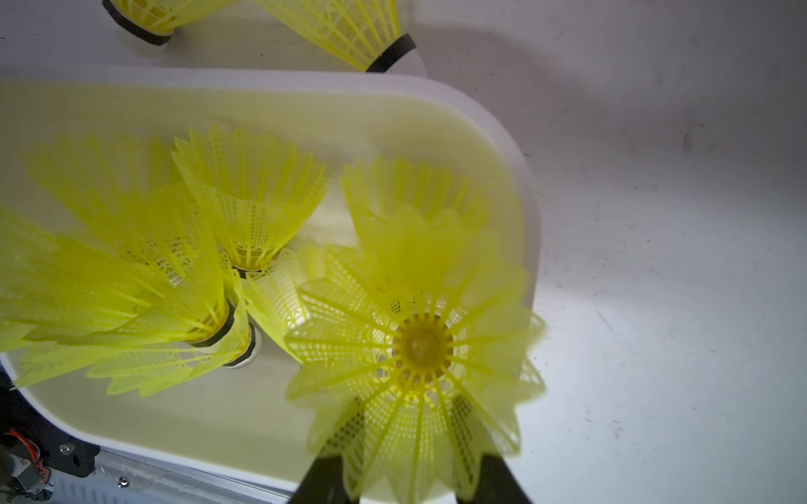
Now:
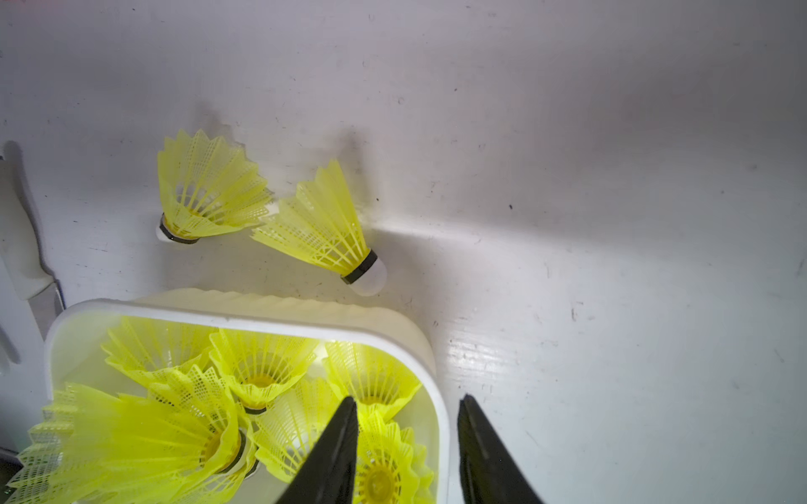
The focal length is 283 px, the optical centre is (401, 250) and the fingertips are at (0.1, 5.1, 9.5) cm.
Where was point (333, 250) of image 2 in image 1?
[344, 17]
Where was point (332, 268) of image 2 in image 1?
[346, 56]
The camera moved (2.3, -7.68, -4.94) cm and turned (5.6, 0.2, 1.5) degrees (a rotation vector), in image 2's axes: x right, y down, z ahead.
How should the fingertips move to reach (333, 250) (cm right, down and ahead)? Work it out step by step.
Match in image 1: (344, 17)
Lens distortion: small
Corrected for the turn = (344, 17) rotated by (-5.6, -0.2, -1.5) degrees = (342, 61)
Disparity in y = 61 − 250 = -189 px
Pixels from centre = 61 − 250 = -189 px
Depth = (focal length × move down − pixels from centre × move ahead) ÷ disparity = (283 × (-7.68) − (-189) × (-4.94)) ÷ (-189) = (-2173.44 − 933.66) ÷ (-189) = -3107.1 ÷ (-189) = 16.4 cm
Right of the camera = (x − centre x) × depth ÷ focal length = (333 − 401) × 16.4 ÷ 283 = -3.9 cm
Down from the camera = (y − centre y) × depth ÷ focal length = (250 − 250) × 16.4 ÷ 283 = 0.0 cm
From the fingertips = (right, down, depth) − fingertips = (-3.9, 0.0, 16.4) − (0.1, 5.1, 9.5) = (-4.0, -5.1, 6.9) cm
Between the fingers? no
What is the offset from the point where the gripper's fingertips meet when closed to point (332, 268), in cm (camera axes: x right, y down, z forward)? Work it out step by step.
Match in image 1: (346, 56)
Lens distortion: small
Corrected for the turn = (346, 56) rotated by (-5.6, -0.2, -1.5) degrees = (344, 95)
Disparity in y = 95 − 268 = -173 px
Pixels from centre = 95 − 250 = -155 px
Depth = (focal length × move down − pixels from centre × move ahead) ÷ disparity = (283 × (-7.68) − (-155) × (-4.94)) ÷ (-173) = (-2173.44 − 765.7) ÷ (-173) = -2939.14 ÷ (-173) = 17.0 cm
Right of the camera = (x − centre x) × depth ÷ focal length = (332 − 401) × 17.0 ÷ 283 = -4.1 cm
Down from the camera = (y − centre y) × depth ÷ focal length = (268 − 250) × 17.0 ÷ 283 = 1.1 cm
From the fingertips = (right, down, depth) − fingertips = (-4.1, 1.1, 17.0) − (0.1, 5.1, 9.5) = (-4.2, -4.0, 7.5) cm
Between the fingers? no
